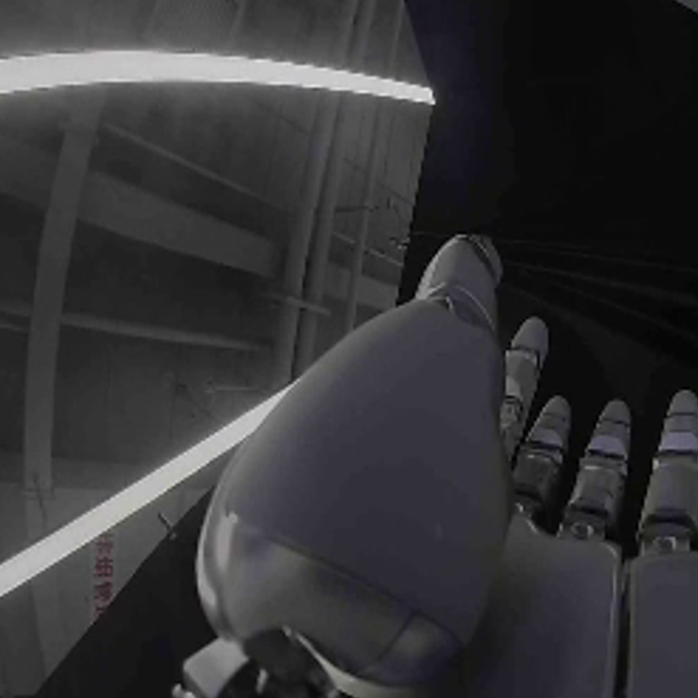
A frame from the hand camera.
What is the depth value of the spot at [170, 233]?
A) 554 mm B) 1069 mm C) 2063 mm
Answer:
C)
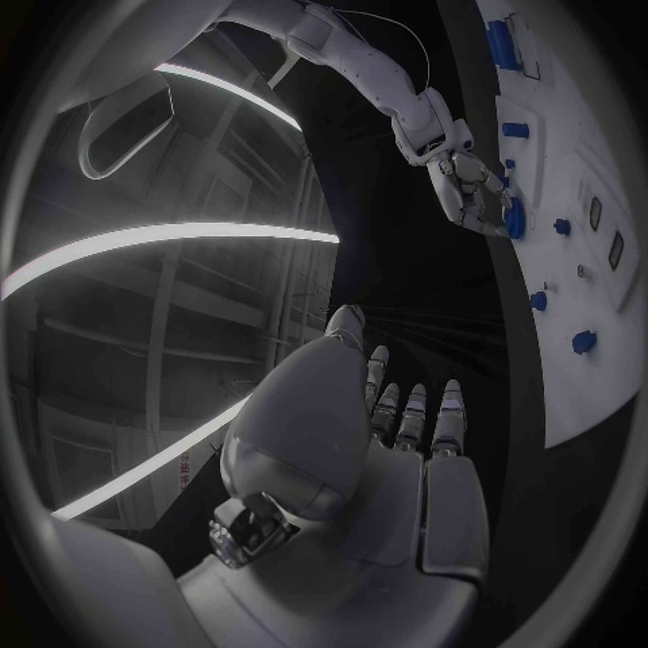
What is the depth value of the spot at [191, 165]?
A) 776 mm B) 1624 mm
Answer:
B)
